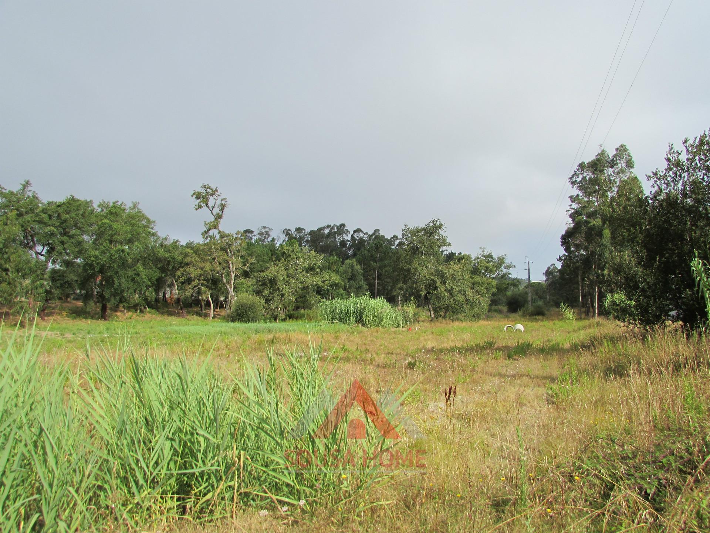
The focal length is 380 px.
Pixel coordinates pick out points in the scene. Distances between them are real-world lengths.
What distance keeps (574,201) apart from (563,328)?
21138 millimetres

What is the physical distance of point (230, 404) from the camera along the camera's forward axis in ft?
8.58

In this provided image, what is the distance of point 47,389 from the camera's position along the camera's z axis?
2105 millimetres

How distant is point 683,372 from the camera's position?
405cm

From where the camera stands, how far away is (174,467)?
2203 millimetres

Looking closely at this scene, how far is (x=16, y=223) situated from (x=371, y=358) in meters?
33.7

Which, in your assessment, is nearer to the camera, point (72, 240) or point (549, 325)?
point (549, 325)

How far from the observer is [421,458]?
2871 mm

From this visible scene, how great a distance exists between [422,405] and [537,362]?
4.66 metres

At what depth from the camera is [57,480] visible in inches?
69.5

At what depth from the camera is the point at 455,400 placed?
5.26 meters

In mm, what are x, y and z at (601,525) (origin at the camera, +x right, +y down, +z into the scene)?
(1386, 1458, 2148)

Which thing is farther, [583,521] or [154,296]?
[154,296]

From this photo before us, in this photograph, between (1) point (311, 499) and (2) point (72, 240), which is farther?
(2) point (72, 240)

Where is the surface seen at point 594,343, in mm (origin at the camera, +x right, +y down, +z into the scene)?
(6059, 1942, 9656)

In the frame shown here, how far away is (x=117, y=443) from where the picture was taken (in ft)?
6.86

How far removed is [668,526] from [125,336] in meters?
3.68

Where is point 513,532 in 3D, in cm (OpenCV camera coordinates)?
(83, 140, 201)

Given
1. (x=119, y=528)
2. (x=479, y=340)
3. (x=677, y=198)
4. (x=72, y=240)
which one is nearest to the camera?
(x=119, y=528)

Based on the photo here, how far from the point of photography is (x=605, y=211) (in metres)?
9.78

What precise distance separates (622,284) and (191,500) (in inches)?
430

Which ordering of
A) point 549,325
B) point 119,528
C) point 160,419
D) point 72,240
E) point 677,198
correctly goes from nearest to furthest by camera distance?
1. point 119,528
2. point 160,419
3. point 677,198
4. point 549,325
5. point 72,240

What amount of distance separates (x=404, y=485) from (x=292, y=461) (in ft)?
2.49
